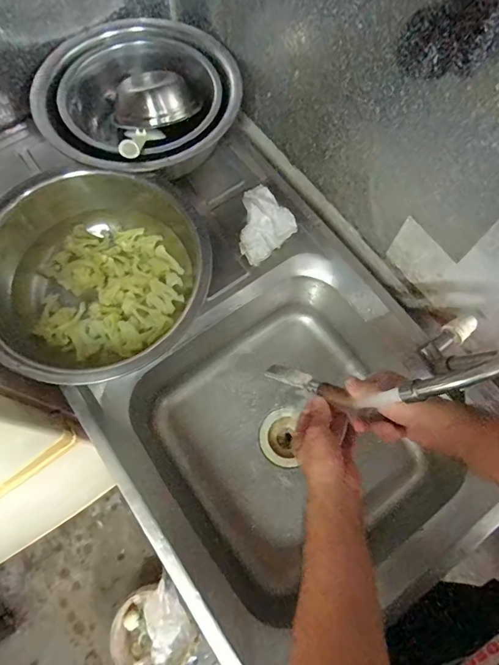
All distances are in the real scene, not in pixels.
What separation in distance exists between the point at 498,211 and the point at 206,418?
22.32 inches

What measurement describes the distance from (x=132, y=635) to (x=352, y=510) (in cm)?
103.2

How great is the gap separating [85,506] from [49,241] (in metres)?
0.957

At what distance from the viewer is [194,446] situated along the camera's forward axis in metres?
0.763

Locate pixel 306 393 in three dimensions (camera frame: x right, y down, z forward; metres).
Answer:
(0.079, 0.085, 0.574)

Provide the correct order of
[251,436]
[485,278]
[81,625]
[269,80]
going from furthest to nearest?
[81,625], [251,436], [269,80], [485,278]

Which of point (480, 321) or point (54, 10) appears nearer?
point (480, 321)

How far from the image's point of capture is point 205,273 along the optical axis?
0.603 m

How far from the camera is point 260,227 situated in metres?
0.689

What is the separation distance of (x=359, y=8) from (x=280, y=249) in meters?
0.340

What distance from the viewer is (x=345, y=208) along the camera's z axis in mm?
707

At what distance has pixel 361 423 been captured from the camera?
0.509m

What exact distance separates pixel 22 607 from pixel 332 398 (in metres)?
1.270

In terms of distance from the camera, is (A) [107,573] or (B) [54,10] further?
(A) [107,573]

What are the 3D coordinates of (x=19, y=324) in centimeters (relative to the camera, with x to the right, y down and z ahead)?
(-33.8, -1.2, 61.0)

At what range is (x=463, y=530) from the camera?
64.7 centimetres

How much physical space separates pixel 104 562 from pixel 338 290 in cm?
113.6

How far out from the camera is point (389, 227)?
24.78 inches

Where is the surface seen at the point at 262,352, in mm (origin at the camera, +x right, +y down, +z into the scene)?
(25, 40, 827)

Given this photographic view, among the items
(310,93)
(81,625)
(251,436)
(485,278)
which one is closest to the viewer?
(485,278)

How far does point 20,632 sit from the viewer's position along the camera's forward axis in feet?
3.995

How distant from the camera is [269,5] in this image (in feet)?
1.903

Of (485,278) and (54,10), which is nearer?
(485,278)
